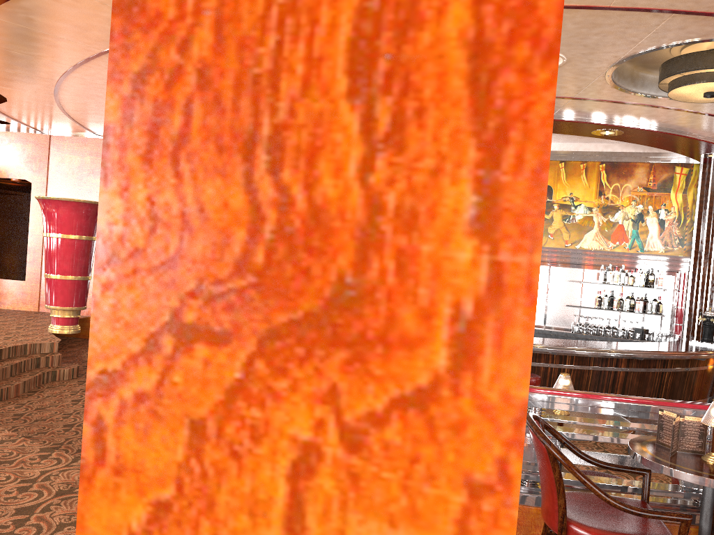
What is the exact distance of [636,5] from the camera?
158 inches

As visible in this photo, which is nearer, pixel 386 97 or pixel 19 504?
pixel 386 97

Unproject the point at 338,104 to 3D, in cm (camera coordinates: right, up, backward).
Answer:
(-1, 12, -45)

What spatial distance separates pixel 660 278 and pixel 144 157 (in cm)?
953

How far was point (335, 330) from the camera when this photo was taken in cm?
45

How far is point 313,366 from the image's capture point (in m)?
0.45

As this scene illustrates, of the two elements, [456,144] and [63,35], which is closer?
[456,144]

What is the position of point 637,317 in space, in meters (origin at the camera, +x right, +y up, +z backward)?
(4.19, -0.62, -9.22)

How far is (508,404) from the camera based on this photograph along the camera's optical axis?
43 cm

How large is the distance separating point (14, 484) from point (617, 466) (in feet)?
10.5

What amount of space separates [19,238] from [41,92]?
11194mm

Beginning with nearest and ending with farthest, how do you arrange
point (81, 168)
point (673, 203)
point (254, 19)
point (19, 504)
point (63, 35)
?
point (254, 19) → point (19, 504) → point (63, 35) → point (673, 203) → point (81, 168)

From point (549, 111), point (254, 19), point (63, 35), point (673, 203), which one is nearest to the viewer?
point (549, 111)

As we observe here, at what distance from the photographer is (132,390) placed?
484mm

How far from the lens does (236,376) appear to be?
1.53 feet

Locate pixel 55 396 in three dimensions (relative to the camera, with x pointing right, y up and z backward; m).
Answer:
(-3.39, -1.35, -6.96)

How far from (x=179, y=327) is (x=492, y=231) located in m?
0.25

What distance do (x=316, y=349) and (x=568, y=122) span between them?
716cm

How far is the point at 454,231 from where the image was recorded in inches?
17.0

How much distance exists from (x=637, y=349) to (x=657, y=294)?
2492mm

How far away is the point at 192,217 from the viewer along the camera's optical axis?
473 millimetres

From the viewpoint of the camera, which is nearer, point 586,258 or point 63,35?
point 63,35

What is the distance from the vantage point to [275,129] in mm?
457
